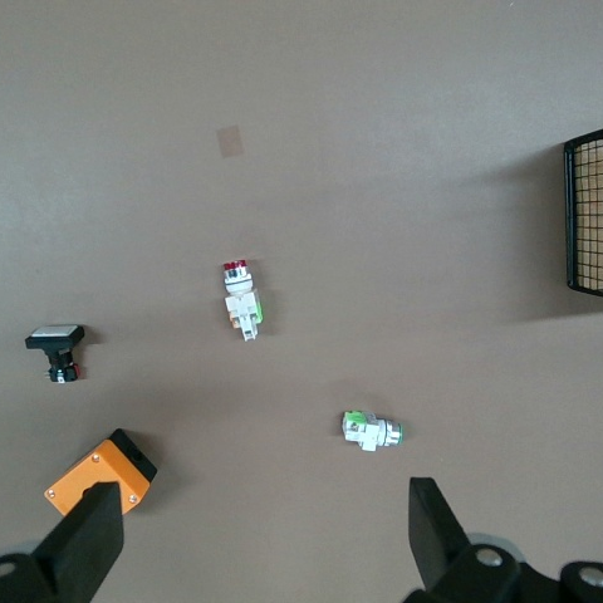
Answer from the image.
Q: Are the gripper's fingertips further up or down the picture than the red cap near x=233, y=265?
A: Down
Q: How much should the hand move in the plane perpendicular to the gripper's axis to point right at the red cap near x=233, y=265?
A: Left: 6.0 cm / up: 7.5 cm
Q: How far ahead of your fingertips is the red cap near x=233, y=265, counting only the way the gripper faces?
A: 35.6 cm
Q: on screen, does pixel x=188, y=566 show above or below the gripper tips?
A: Below
